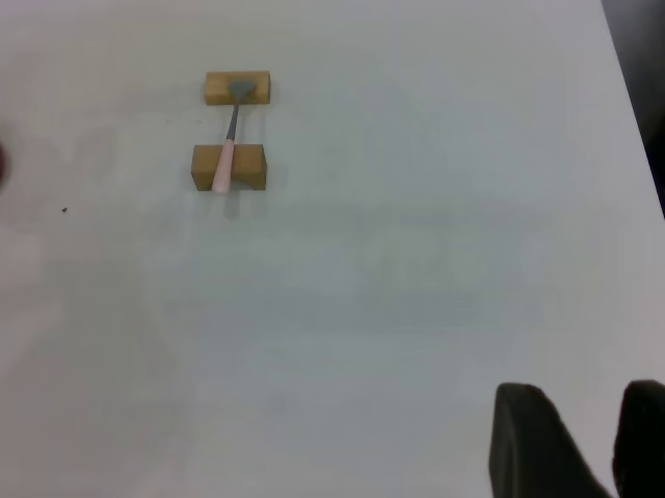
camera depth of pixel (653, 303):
19.6 inches
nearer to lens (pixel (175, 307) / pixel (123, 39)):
pixel (175, 307)
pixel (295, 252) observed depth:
20.7 inches
